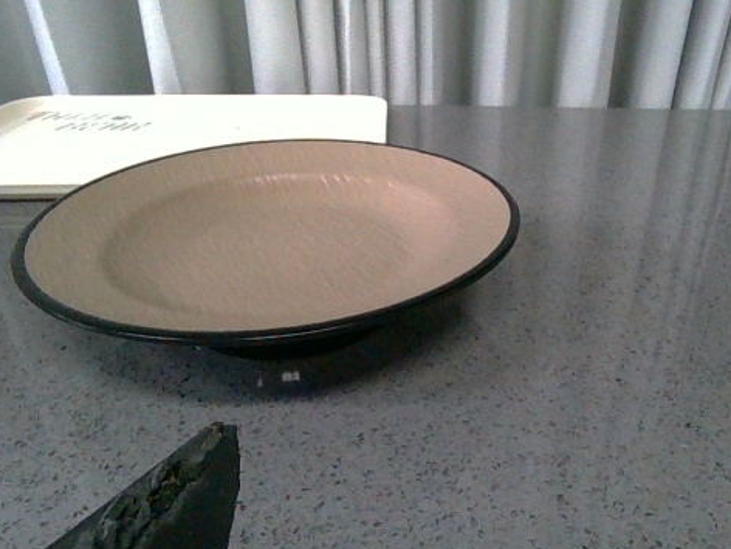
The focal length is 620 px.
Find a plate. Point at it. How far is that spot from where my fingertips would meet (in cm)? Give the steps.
Where the fingertips would meet: pixel (474, 442), depth ≈ 10.0 cm
Plate: pixel (265, 234), depth ≈ 33.0 cm
Forward = object depth - fingertip depth = 33.0 - 10.0 = 23.0 cm
Right of the fingertips ≈ -9.4 cm
Down from the fingertips ≈ -5.9 cm
Distance = √(forward² + right² + down²) = √(23.0² + (-9.4)² + (-5.9)²) = 25.5 cm
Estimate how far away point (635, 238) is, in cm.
38.9
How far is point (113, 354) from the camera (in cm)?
27.0
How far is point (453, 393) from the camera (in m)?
0.25
